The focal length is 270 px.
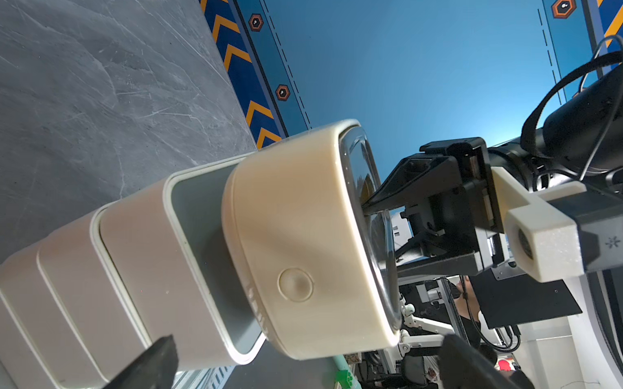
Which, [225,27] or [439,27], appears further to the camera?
[225,27]

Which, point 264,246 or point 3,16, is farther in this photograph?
point 3,16

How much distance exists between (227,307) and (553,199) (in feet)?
0.683

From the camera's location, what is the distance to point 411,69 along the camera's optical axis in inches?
27.92

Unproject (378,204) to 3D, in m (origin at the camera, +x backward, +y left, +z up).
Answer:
(-0.228, -0.055, -0.008)

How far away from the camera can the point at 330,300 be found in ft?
0.415

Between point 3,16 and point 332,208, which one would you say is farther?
point 3,16

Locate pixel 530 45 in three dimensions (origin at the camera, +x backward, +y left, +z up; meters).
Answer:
(-0.633, -0.504, 0.321)

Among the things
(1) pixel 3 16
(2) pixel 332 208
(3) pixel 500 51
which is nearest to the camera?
(2) pixel 332 208

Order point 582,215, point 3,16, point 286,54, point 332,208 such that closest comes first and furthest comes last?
point 332,208 → point 582,215 → point 3,16 → point 286,54

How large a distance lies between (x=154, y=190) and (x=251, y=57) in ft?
2.476

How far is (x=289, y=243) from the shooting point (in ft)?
0.411

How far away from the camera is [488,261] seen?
0.738 feet

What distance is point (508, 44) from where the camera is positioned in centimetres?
64.3

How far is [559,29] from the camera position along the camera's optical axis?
61.1 centimetres

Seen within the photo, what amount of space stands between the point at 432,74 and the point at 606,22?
13.72 inches

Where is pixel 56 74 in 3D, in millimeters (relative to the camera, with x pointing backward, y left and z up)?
(-349, 326, 143)

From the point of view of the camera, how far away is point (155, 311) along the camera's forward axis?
0.176 metres

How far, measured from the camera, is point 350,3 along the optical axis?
0.707m

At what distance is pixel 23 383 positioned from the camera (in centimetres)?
23.9

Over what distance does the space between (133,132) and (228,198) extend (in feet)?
1.271

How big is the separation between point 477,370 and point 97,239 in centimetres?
20.8

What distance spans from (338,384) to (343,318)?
81.1cm
